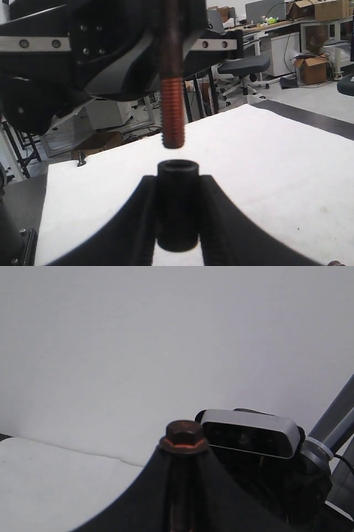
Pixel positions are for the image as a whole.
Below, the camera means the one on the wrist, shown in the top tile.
the black sleeve at pixel (178, 185) distance to camera ... 10 centimetres
3D dist point (7, 241) to the black sleeve at pixel (178, 185) ... 41 centimetres
the bolt at pixel (172, 106) z distance from camera ... 10 centimetres
the bolt at pixel (172, 106) / point (72, 125) distance ... 374 centimetres
foreground pick, point (16, 139) vs point (7, 241) ... point (7, 241)
nearer to lens (point (72, 125) / point (336, 69)) ... point (336, 69)
depth reading for point (57, 156) ... 278 centimetres
